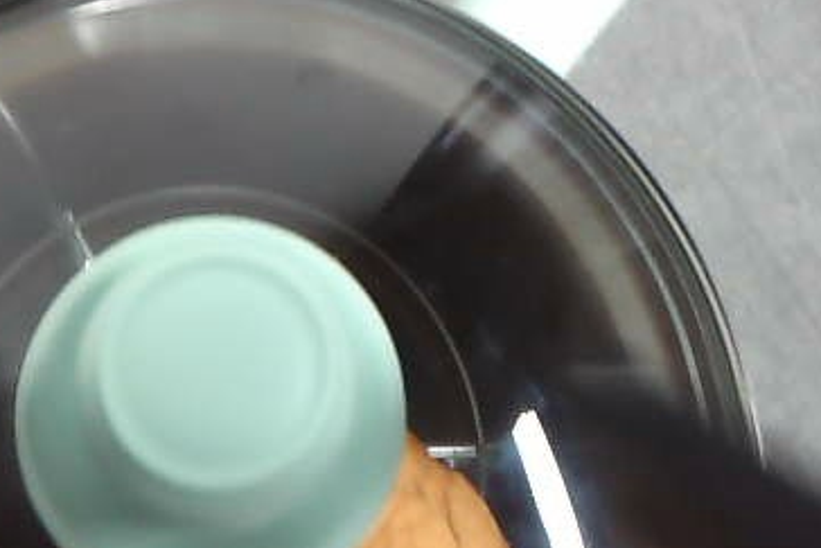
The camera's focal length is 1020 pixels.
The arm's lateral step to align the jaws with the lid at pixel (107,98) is 3.0 centimetres left.
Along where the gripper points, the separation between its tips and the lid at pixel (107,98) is 6.4 centimetres.
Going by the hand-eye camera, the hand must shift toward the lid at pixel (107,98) up.
